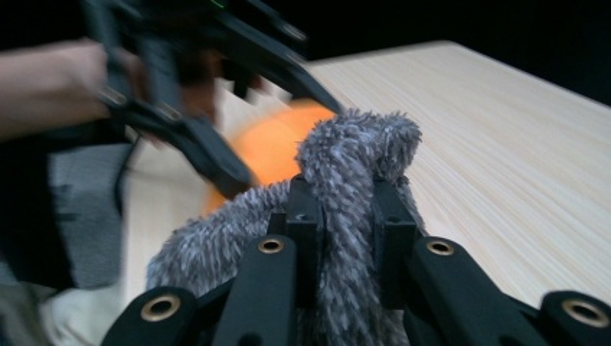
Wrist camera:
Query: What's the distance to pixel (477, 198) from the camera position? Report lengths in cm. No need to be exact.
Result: Pixel (477, 198) sits about 29 centimeters away.
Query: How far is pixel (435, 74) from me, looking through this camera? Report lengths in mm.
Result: I'd estimate 514 millimeters.
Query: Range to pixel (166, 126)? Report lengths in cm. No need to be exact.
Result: It's 14 centimeters away.
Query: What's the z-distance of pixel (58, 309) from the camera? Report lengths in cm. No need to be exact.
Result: The camera is 29 centimeters from pixel (58, 309).
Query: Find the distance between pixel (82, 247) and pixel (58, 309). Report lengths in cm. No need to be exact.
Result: approx 100 centimeters
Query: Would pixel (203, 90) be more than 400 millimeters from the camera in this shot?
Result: No.
